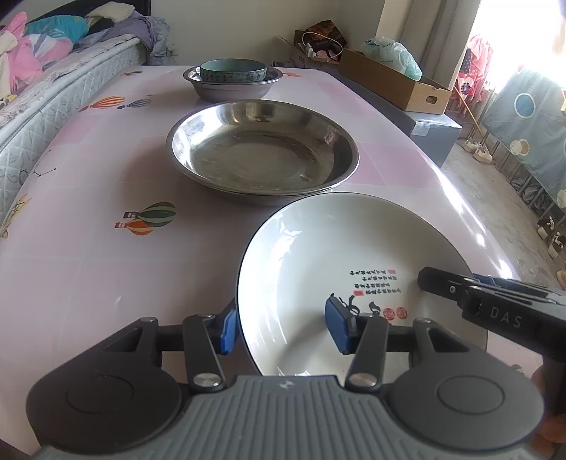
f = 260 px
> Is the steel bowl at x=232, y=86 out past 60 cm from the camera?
no
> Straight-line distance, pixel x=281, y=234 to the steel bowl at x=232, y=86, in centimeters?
28.4 cm
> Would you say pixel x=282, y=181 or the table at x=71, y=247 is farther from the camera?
pixel x=282, y=181
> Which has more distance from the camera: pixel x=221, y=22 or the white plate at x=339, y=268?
pixel x=221, y=22
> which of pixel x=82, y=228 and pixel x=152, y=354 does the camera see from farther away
pixel x=82, y=228
